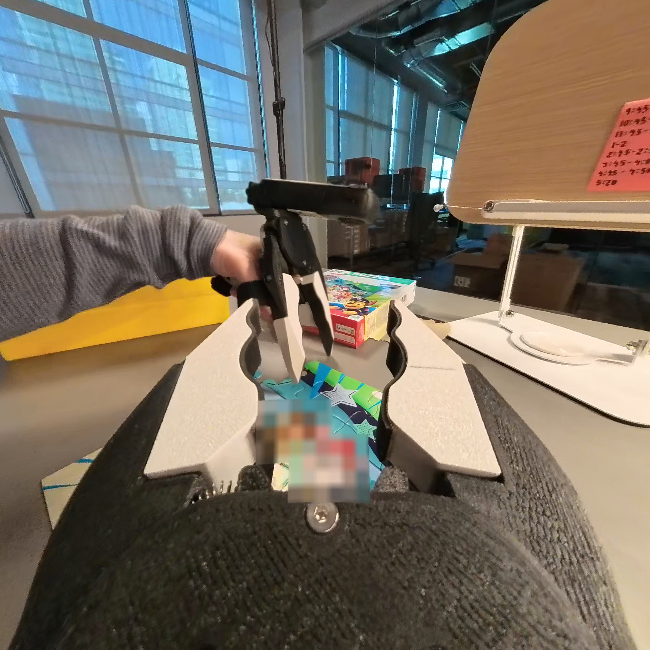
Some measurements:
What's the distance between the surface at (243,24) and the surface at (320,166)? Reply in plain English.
It's about 4.9 ft.
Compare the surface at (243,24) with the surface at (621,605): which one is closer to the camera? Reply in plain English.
The surface at (621,605) is the nearer one.
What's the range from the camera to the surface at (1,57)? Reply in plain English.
Roughly 6.0 ft.
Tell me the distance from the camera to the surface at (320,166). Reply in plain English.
Approximately 11.5 ft.
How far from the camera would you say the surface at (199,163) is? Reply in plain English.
Its depth is about 9.4 ft.
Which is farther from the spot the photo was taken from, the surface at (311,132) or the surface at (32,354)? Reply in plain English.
It's the surface at (311,132).
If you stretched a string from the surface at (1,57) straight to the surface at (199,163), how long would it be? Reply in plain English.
Estimated: 4.4 ft.
